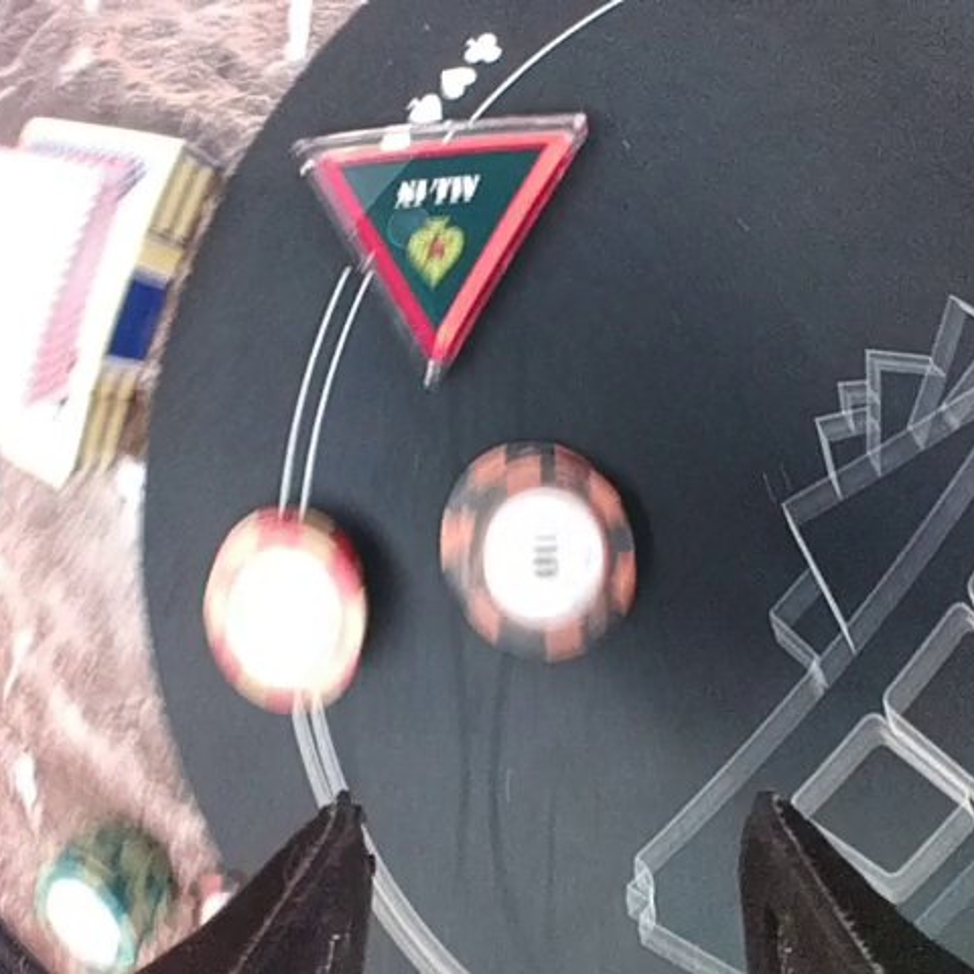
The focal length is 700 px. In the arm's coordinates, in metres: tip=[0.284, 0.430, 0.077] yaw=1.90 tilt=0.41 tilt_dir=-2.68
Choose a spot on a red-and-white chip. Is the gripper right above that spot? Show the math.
Red-and-white chip: pixel (285, 613)
Where the gripper would land: (573, 698)
Error right in the picture ≈ -0.066 m
Error up in the picture ≈ 0.021 m
Picture right, in the arm's axes = (cos(yaw), sin(yaw)) = (cos(1.90), sin(1.90)) = (-0.323, 0.946)
Picture up, in the arm's axes = (-sin(yaw), cos(yaw)) = (-0.946, -0.323)
Move = error right × picture right + error up × picture up = -0.066 × (-0.323, 0.946) + 0.021 × (-0.946, -0.323) = (0.001, -0.069) m
Target = tip + move = (0.284, 0.430) + (0.001, -0.069) = (0.285, 0.361) m
Distance to move = √(0.001² + (-0.069)²) = 0.069 m
Lined up (within 0.02 m)? 0.069 ≥ 0.02, so no
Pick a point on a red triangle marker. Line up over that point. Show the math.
Red triangle marker: pixel (435, 203)
Where the gripper would land: (573, 698)
Error right in the picture ≈ -0.031 m
Error up in the picture ≈ 0.116 m
Picture right, in the arm's axes = (cos(yaw), sin(yaw)) = (cos(1.90), sin(1.90)) = (-0.323, 0.946)
Picture up, in the arm's axes = (-sin(yaw), cos(yaw)) = (-0.946, -0.323)
Move = error right × picture right + error up × picture up = -0.031 × (-0.323, 0.946) + 0.116 × (-0.946, -0.323) = (-0.100, -0.067) m
Target = tip + move = (0.284, 0.430) + (-0.100, -0.067) = (0.184, 0.363) m
Distance to move = √((-0.100)² + (-0.067)²) = 0.120 m
Lined up already (within 0.02 m)? 0.120 ≥ 0.02, so no
